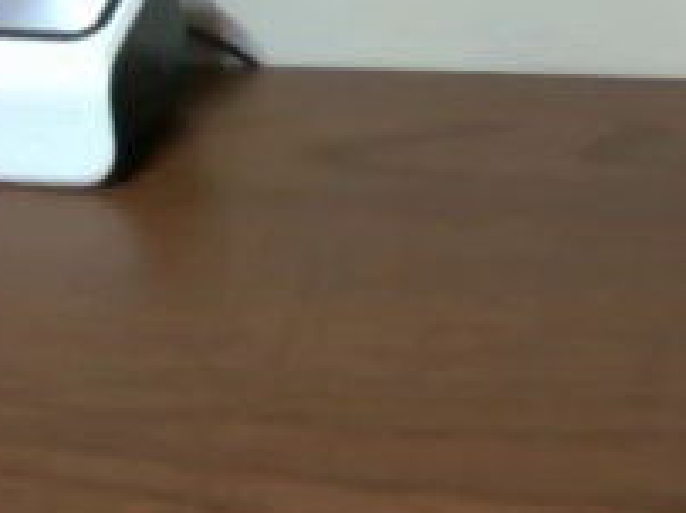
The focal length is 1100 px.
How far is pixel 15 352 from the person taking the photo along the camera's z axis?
0.42 meters

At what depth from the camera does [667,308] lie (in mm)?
398

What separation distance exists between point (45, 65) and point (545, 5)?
245mm

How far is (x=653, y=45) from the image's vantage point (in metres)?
0.57

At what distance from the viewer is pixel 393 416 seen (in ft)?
1.20

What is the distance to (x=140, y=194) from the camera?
514mm

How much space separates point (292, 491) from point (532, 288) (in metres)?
0.13

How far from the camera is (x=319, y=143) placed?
0.54 metres

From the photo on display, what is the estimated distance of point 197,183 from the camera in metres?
0.52

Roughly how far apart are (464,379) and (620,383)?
5.3 centimetres

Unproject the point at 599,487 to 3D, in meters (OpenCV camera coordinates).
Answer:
(0.078, 0.070, 0.325)

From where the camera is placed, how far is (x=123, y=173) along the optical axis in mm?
532

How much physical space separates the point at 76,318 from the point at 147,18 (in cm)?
16.5

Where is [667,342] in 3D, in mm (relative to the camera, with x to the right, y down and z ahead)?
(116, 31, 381)

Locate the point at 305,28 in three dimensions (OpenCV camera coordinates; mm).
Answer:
(-17, -124, 612)

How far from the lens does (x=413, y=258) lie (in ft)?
1.46

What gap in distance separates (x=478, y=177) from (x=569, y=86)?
4.34 inches
